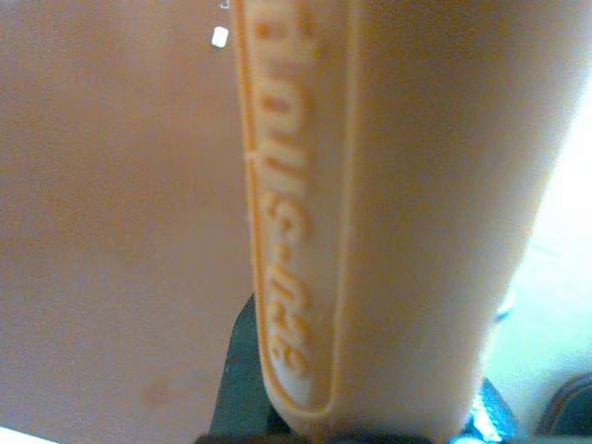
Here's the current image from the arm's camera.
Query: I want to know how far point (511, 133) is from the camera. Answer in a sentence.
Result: The camera is 4.1 centimeters from point (511, 133).
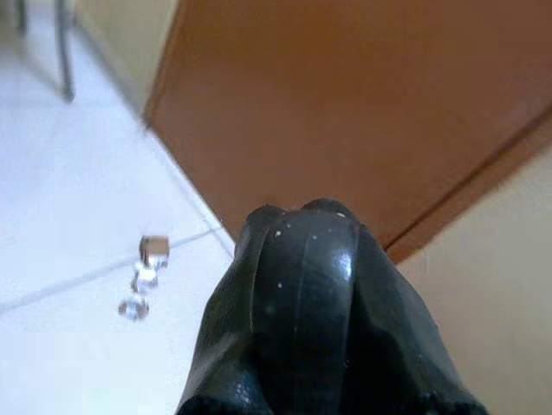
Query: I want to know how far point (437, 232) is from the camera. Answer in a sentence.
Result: The camera is 59.6 centimeters from point (437, 232).
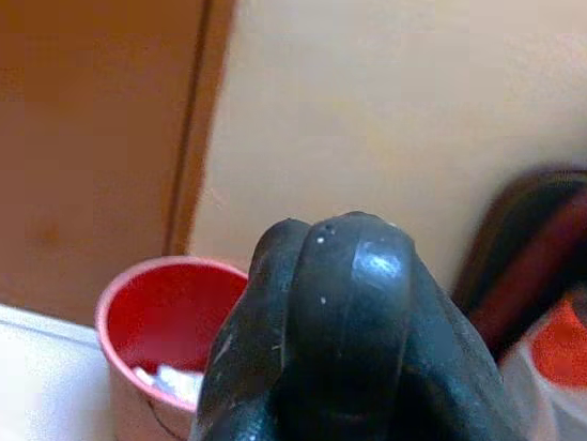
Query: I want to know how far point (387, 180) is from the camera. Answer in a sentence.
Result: The camera is 61.7 centimeters from point (387, 180).
